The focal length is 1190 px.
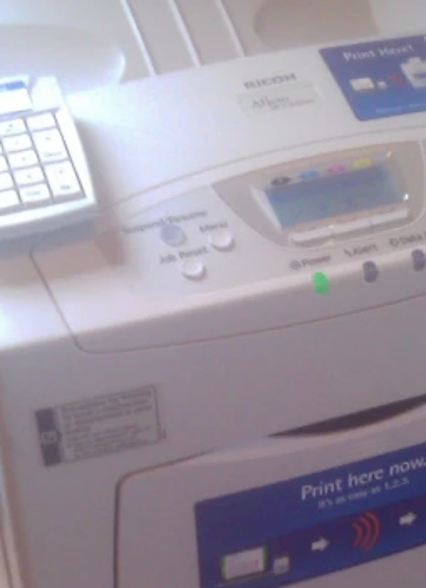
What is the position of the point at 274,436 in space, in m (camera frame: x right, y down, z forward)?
(0.04, 0.09, 0.73)

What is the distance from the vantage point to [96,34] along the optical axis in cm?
85

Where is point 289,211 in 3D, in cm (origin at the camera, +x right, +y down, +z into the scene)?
(5, -5, 71)

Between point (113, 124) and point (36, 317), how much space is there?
16 cm

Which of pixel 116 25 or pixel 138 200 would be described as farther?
pixel 116 25

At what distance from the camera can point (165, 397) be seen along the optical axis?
676 millimetres

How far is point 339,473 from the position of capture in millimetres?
756

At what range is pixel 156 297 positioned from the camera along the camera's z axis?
2.17 ft

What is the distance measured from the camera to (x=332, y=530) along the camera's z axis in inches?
30.9

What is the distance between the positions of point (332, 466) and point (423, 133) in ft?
0.71

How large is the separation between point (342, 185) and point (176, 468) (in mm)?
197

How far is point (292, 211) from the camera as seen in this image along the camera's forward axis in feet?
2.33

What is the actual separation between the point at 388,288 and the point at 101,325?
168 mm

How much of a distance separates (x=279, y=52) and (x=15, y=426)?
0.32 m

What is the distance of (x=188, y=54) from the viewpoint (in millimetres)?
834

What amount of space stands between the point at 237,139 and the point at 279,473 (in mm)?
207

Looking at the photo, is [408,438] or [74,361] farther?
[408,438]

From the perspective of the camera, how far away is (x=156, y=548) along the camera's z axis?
29.0 inches

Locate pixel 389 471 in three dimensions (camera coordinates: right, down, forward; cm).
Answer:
(12, 12, 77)

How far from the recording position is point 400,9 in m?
0.88

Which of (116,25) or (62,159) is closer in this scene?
(62,159)
